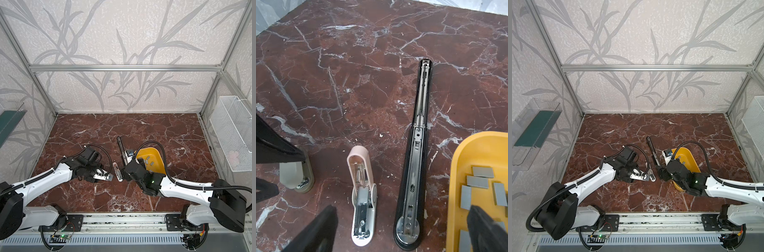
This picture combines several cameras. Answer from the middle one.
[request] From the tips of the fingers, how far is it to the opened pink stapler seen at (362, 200) (centimeters)? Format: JSON
[reply] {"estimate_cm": 12.8}
[request] From the tips of the fingers, how far is it to the staples seen at (500, 195) (centimeters)? Format: JSON
[reply] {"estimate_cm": 17.5}
